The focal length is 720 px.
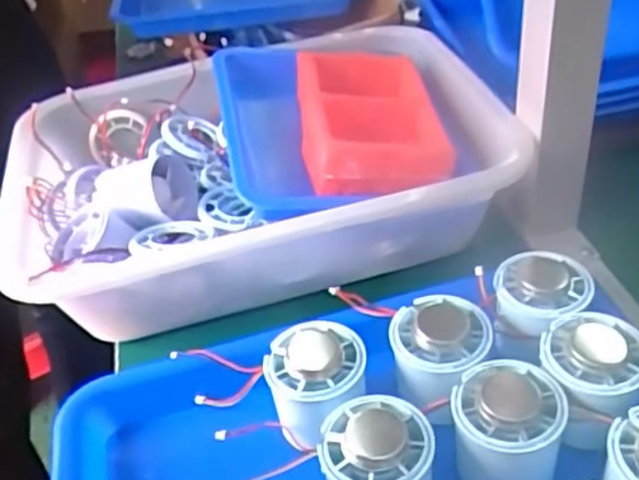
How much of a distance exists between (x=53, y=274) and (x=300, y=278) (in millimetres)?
154

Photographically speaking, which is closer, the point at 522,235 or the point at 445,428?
the point at 445,428

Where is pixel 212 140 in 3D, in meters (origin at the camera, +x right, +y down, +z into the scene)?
(-0.090, -0.084, 0.603)

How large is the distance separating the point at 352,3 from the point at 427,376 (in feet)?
1.38

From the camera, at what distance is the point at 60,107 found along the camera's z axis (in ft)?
1.98

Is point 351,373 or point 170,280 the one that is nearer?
point 351,373

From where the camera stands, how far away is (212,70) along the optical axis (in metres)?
0.60

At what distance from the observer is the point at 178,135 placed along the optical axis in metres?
0.58

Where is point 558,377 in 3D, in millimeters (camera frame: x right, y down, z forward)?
(123, 71, 366)

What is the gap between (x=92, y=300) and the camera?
433 mm

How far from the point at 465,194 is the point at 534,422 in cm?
16.7

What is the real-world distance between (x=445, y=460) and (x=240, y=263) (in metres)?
0.17

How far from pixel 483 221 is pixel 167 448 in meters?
0.27

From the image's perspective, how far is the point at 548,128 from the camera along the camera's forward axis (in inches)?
18.42

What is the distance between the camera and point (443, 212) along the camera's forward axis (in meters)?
0.48

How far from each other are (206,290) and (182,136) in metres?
0.17

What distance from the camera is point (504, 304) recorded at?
1.347 ft

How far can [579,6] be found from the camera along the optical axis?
0.40 m

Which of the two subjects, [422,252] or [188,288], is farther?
[422,252]

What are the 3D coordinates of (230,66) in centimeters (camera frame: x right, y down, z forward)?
(-7.5, -14.6, 60.1)

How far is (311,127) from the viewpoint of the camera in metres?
0.53

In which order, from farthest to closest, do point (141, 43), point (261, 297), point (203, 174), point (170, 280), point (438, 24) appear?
point (141, 43) → point (438, 24) → point (203, 174) → point (261, 297) → point (170, 280)

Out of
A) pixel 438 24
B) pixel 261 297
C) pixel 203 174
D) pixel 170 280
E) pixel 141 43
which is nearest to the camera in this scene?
pixel 170 280
